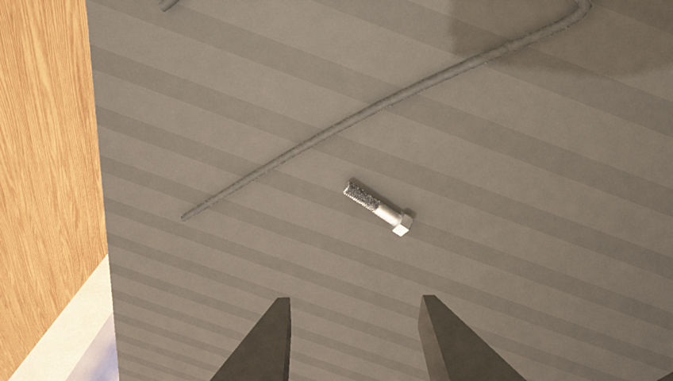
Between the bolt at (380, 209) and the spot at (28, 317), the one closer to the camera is the bolt at (380, 209).
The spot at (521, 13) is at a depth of 0.279 m.
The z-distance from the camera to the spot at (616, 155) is 0.328 m.
